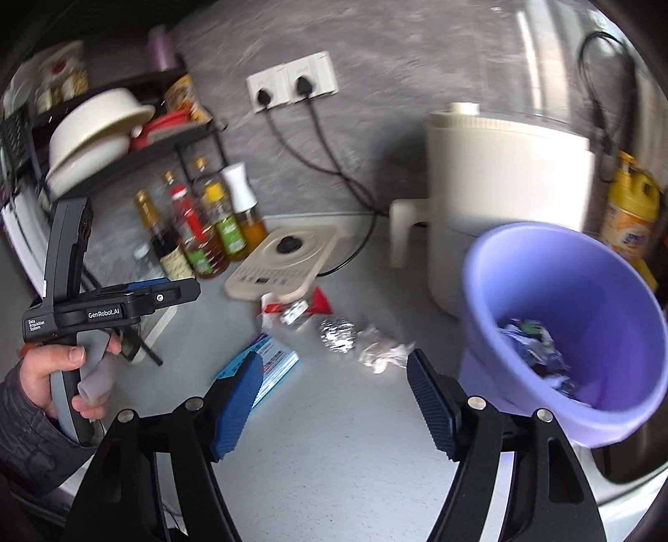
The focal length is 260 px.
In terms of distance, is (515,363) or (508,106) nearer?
(515,363)

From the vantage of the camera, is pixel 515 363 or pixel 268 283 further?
pixel 268 283

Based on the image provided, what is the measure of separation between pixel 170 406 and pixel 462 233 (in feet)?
1.44

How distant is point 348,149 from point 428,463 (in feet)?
1.62

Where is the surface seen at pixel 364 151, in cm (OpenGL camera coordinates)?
(5.6, 24.7, -42.5)

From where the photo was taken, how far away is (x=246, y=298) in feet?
1.39

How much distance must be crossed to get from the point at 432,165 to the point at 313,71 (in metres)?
0.30

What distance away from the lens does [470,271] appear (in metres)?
0.15

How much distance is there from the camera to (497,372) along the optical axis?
0.10 m

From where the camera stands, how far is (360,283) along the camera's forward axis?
42.1cm

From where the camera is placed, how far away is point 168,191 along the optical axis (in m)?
0.49

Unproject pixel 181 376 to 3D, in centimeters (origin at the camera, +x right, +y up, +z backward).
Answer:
(-23.6, -14.1, -32.9)

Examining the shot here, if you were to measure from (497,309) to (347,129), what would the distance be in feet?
1.27

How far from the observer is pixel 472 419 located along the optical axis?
0.07 metres

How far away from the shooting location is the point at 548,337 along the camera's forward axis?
175 mm

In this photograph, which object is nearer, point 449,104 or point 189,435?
point 189,435

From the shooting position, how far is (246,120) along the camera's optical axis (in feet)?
1.44

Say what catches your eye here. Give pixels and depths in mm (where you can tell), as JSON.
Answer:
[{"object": "blue-and-white box", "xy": [272, 367], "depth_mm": 296}, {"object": "purple bucket", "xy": [572, 316]}, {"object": "yellow jug", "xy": [630, 217]}, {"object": "red-and-white wrapper", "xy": [294, 307], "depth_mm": 369}, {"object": "foil ball", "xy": [338, 333], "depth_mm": 306}]
